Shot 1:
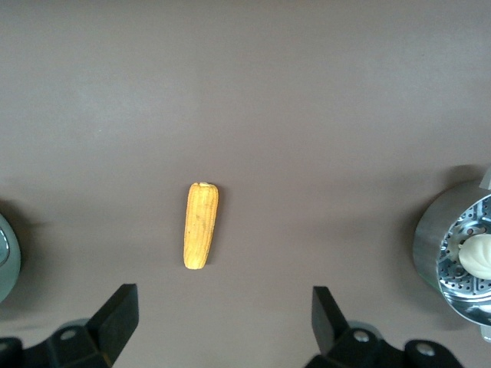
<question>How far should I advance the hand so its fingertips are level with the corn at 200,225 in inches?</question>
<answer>13.1 inches ahead.</answer>
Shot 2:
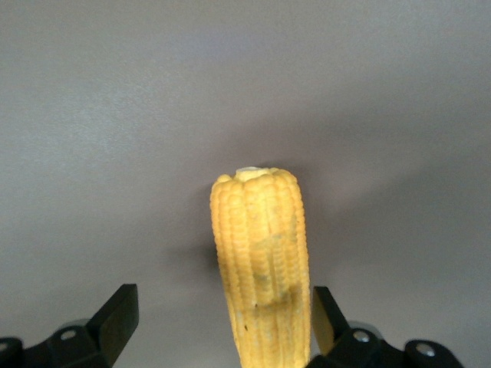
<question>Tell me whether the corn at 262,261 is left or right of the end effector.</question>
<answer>The answer is right.</answer>
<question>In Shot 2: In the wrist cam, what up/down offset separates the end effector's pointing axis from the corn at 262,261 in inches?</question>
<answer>0.9 inches up in the wrist view.</answer>
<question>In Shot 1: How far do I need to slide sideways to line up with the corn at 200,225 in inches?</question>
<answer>Best guess: 2.5 inches to the left.</answer>
